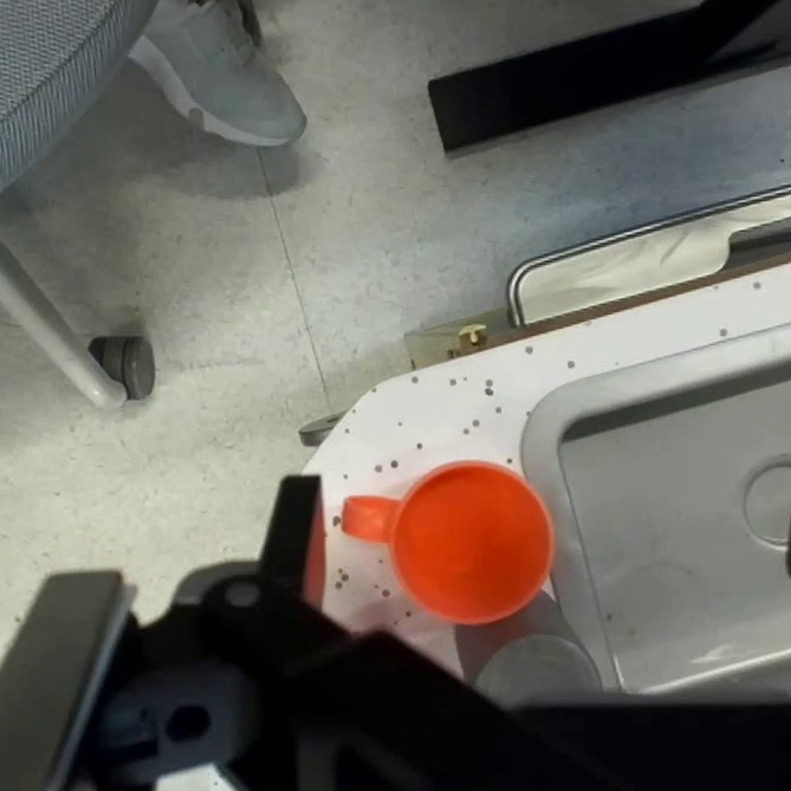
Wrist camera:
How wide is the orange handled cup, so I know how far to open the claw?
Close to 2.3 in.

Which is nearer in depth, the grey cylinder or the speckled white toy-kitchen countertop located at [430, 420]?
The grey cylinder is the nearer one.

